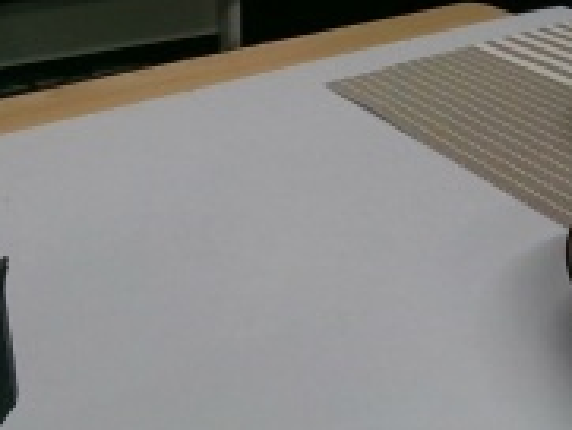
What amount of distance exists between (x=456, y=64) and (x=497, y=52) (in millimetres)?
47

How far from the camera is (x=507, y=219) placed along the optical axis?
1.149 ft

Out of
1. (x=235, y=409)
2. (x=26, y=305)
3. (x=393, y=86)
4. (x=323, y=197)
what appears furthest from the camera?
(x=393, y=86)

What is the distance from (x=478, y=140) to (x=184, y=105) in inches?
7.41

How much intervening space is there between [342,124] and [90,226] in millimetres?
177

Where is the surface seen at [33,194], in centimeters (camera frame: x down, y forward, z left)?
(-1.1, 35.6, 13.2)

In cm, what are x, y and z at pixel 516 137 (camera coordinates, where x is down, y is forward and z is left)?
(-4.8, 42.7, -14.2)

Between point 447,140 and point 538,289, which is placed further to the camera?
point 447,140

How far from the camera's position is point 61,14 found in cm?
164.9

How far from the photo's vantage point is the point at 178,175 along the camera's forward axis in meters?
0.377

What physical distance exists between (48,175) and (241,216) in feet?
0.369

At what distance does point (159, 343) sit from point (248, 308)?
4.1cm

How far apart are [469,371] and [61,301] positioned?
0.550 ft

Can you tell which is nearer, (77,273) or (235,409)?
(235,409)

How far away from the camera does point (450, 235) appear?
1.108 feet

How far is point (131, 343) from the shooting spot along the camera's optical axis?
10.51 inches

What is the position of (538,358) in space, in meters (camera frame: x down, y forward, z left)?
(0.057, 0.269, -0.100)

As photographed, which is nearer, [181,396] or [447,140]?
[181,396]

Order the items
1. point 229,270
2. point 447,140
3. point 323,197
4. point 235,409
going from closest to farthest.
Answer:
point 235,409 < point 229,270 < point 323,197 < point 447,140

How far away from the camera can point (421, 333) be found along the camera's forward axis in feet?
0.912

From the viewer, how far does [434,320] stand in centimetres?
28.4

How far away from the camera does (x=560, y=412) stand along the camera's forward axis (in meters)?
0.245

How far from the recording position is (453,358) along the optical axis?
0.876ft
